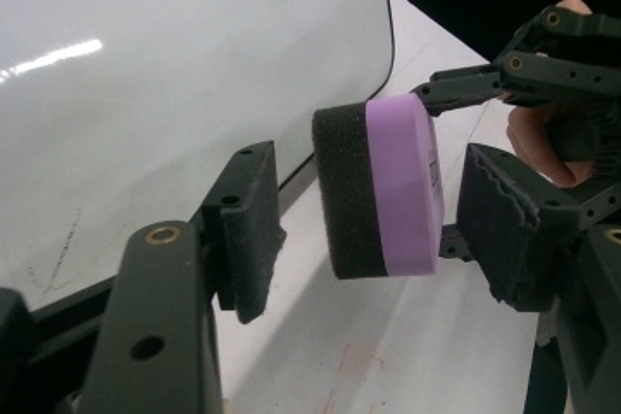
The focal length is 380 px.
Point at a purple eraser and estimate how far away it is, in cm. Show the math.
Pixel: (401, 131)
Edge pixels: (396, 97), (419, 273)
Size in pixels = √((419 - 396)² + (273 - 97)²) = 177 px
Actual size ≈ 5.7 cm
Distance from the camera = focal length × actual size / size in pixels = 380 × 5.7 / 177 = 12.2 cm
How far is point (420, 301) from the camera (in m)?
0.239
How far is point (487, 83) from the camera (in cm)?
13.8
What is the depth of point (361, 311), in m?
0.218
